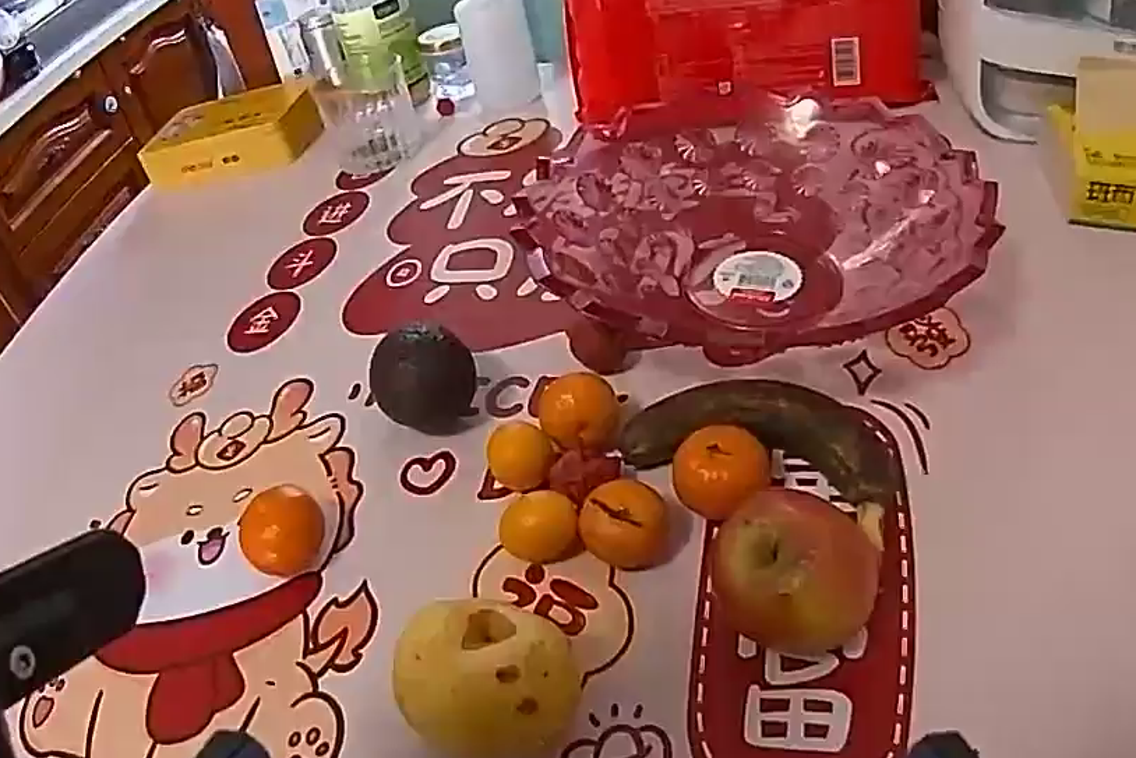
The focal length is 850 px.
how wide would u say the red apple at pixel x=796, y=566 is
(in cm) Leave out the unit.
6.8
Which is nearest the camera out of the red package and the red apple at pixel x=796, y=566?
red apple
